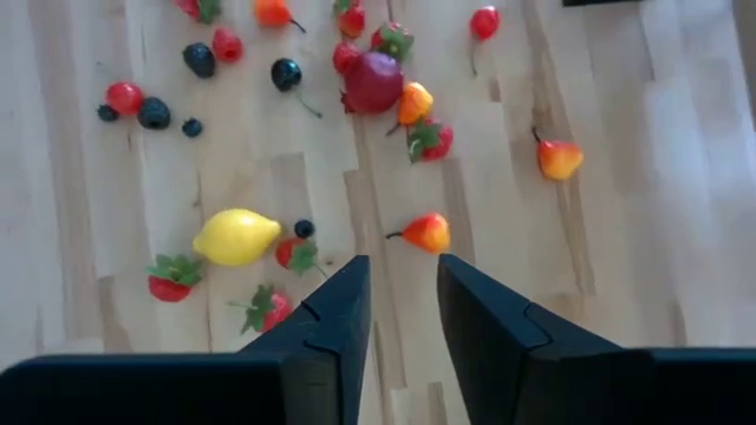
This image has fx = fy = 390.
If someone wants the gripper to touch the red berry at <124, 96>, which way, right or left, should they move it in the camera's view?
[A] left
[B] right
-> [A] left
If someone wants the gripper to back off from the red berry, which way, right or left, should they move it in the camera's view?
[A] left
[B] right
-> [B] right
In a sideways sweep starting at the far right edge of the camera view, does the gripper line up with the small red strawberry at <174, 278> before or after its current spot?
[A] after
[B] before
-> [A] after
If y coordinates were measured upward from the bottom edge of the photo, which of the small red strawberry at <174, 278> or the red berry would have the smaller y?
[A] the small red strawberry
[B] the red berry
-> [A] the small red strawberry
